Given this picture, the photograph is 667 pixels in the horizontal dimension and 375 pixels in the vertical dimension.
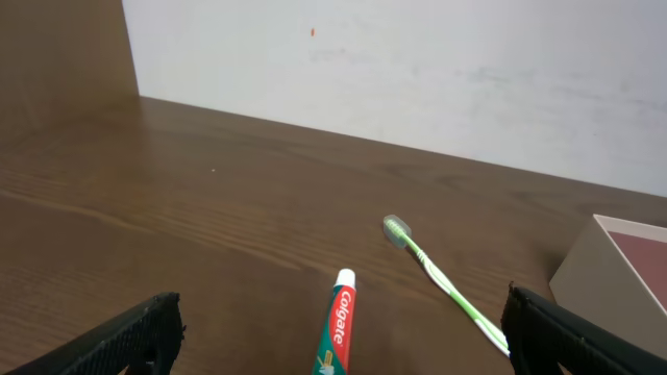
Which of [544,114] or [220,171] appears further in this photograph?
[544,114]

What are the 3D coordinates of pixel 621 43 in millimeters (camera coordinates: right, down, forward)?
(398, -203, 467)

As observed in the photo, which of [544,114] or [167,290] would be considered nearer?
[167,290]

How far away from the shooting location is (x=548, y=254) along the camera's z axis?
0.393 m

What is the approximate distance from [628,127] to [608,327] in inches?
16.01

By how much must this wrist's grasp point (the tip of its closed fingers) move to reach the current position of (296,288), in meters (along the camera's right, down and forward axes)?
(-0.036, 0.058, 0.216)

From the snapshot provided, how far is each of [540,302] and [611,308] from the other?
0.856ft

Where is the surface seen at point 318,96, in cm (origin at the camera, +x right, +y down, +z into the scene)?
(-3.2, -16.5, 60.5)

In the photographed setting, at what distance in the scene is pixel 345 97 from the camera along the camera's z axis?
0.595 metres

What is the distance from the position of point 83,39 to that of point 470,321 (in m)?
0.697

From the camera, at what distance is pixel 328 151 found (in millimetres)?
564

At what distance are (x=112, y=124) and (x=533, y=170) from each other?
72.5cm

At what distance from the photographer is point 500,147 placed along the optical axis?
22.74 inches

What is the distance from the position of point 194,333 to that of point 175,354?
0.185 m

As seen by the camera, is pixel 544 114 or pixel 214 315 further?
pixel 544 114

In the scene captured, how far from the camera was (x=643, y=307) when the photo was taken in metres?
0.238

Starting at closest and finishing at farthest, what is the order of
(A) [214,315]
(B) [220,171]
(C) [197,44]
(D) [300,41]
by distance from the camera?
(A) [214,315]
(B) [220,171]
(D) [300,41]
(C) [197,44]

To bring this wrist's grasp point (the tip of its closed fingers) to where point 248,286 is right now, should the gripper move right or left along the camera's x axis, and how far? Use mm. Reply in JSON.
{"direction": "left", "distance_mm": 78}

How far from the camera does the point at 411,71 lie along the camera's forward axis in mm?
548

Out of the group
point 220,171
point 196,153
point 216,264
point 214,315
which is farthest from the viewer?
point 196,153

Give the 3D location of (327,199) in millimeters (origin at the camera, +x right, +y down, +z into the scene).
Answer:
(-11, 14, 441)

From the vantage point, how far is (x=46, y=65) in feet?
1.664

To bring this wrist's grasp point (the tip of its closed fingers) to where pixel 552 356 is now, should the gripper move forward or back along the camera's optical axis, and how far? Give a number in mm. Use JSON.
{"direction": "back", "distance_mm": 26}

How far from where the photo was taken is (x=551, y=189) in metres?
0.537

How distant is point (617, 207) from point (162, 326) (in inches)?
24.85

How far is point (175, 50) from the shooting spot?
62.4 cm

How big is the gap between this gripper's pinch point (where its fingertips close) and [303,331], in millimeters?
198
